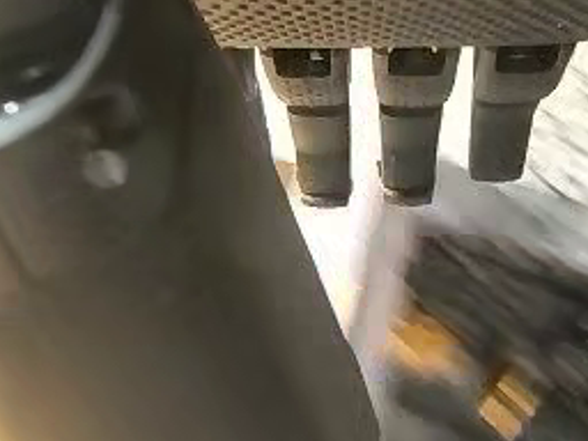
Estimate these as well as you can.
> From the viewpoint of this shot, is the surface at (299, 341) under 90 millimetres away? (Y/N)
Y
> What distance is there between the surface at (387, 14) and the surface at (274, 212) (millimeters)?
25 millimetres
> distance camera the surface at (187, 21)
Measure in millimeters.
55 millimetres
> Judging from the image, how far is the surface at (125, 370) from the surface at (299, 341) (millimeters)?
16 millimetres
